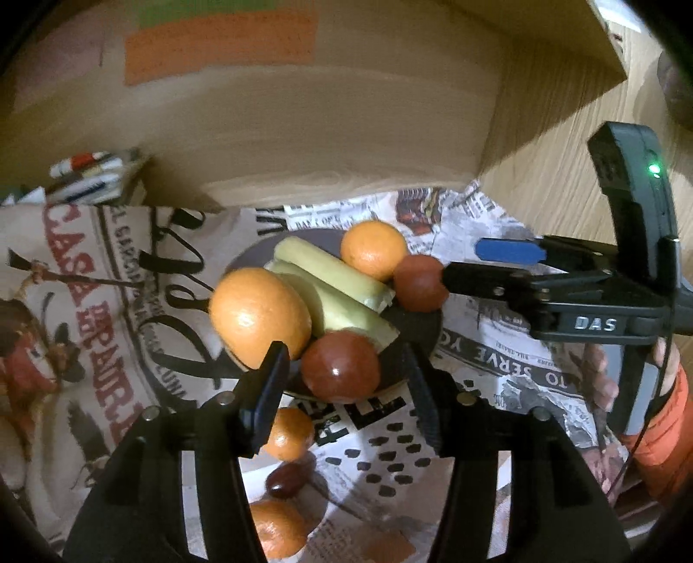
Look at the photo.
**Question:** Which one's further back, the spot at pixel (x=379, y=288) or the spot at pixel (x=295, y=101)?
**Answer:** the spot at pixel (x=295, y=101)

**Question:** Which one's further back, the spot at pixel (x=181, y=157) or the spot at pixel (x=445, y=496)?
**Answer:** the spot at pixel (x=181, y=157)

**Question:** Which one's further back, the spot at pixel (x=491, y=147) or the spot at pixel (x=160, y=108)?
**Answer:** the spot at pixel (x=491, y=147)

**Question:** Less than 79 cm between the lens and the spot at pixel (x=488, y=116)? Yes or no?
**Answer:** yes

